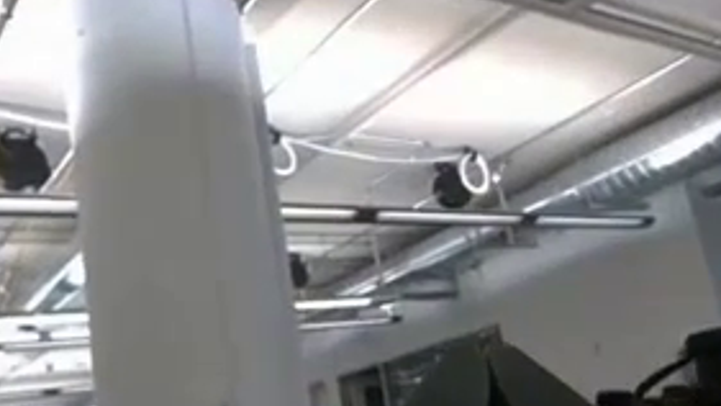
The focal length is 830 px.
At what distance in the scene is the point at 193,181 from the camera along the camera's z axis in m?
2.98

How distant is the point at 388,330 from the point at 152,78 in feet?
10.66

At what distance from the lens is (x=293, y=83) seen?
4.36m

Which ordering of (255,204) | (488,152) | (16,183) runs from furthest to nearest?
(488,152)
(16,183)
(255,204)

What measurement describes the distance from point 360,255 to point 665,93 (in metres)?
2.37

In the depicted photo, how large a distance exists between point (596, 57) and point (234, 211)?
2.56 m

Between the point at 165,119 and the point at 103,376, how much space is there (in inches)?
36.18

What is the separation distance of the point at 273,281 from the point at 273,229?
8.45 inches

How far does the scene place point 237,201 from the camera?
9.958 feet

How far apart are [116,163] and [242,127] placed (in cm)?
47.8

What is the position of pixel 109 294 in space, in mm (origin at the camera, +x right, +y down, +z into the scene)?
(-861, 317, 2925)

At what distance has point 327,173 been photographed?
536.3 centimetres

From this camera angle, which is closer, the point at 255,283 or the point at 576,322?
the point at 255,283

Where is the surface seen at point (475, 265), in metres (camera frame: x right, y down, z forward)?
(0.837, 0.454, 5.926)

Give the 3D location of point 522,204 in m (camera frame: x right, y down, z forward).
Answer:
(1.130, 0.012, 5.730)

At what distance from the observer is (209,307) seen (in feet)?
9.37

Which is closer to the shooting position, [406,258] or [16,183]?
[16,183]

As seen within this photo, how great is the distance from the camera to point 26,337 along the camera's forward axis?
5.62m

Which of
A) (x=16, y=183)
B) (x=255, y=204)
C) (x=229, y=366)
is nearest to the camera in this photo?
(x=229, y=366)

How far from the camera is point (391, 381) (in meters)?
5.80

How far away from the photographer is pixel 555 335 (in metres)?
5.72

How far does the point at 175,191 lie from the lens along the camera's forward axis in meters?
2.96

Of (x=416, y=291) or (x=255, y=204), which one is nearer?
(x=255, y=204)
